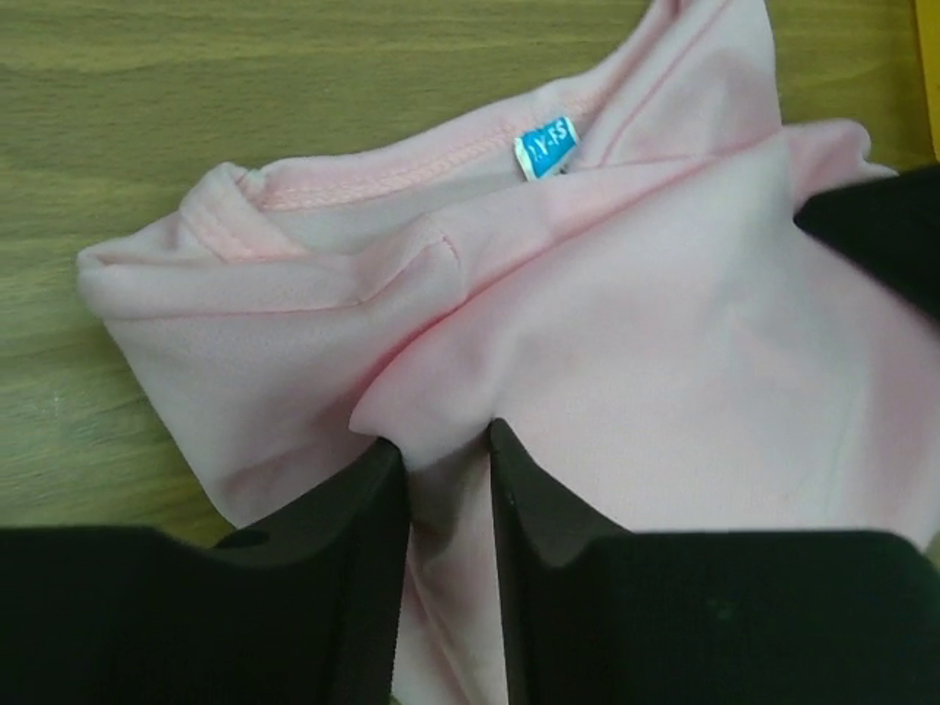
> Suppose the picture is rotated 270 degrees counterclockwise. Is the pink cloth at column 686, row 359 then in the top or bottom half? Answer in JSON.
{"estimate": "bottom"}
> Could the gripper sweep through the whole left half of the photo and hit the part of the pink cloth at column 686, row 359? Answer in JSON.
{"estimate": "no"}
